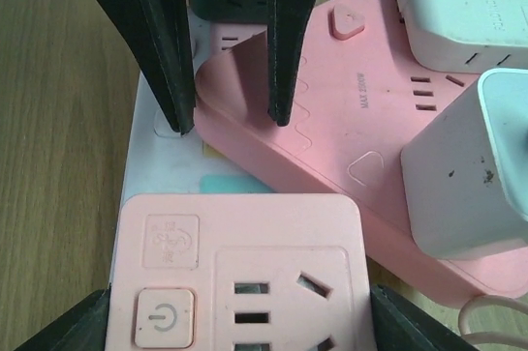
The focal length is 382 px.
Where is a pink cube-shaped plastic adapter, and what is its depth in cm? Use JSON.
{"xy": [242, 298], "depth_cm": 8.4}
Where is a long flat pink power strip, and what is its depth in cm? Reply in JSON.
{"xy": [339, 124], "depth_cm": 13.6}
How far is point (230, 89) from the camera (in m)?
0.14
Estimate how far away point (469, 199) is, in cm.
9.7
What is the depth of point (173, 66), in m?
0.12
